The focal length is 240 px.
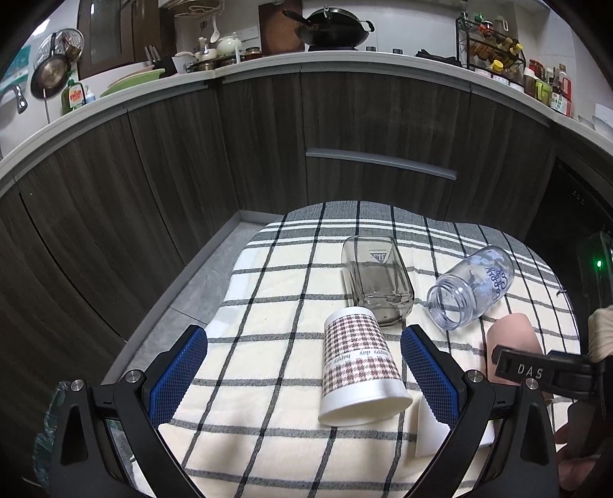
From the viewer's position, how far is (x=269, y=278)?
0.308 m

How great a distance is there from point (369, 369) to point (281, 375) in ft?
0.323

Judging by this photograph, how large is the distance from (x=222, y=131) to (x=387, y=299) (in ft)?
3.410

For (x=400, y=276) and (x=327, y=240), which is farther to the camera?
(x=327, y=240)

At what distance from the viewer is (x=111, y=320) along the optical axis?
1.875ft

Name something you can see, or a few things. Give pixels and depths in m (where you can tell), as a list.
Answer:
- houndstooth-patterned cup (360, 367): 0.152 m
- smoky glass tumbler (377, 285)

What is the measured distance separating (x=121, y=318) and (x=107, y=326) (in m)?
0.067

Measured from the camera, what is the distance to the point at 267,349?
0.233 meters

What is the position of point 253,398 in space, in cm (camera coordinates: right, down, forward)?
(-4.9, 13.3, 19.3)

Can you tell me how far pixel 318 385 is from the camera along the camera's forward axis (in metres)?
0.202

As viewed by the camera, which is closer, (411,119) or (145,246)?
(411,119)

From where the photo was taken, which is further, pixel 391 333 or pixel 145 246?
pixel 145 246

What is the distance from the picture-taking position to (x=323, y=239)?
360 mm

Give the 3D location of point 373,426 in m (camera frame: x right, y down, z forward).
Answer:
(0.063, 0.151, 0.168)

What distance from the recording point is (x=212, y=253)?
3.658 feet

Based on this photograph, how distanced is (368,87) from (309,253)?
676 mm

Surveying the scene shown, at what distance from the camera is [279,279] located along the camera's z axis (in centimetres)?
30.5

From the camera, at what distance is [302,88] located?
2.277 ft
